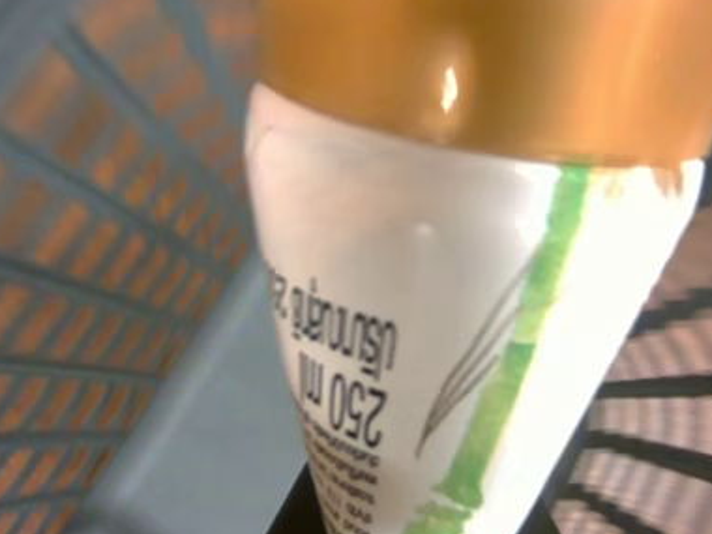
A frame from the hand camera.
**Please report the distance between the lens and pixel (51,126).**
About 200 mm.

**Range to pixel (207,356)?**
Depth: 375 mm.

**What's the distance from my viewpoint to pixel (222,253)?**
Looks like 339 mm.

**Give me the range from the camera to pixel (59,242).**
Roughly 230 mm.

**Would you say pixel (68,456) lies more than 600 mm from where the camera is?**
no

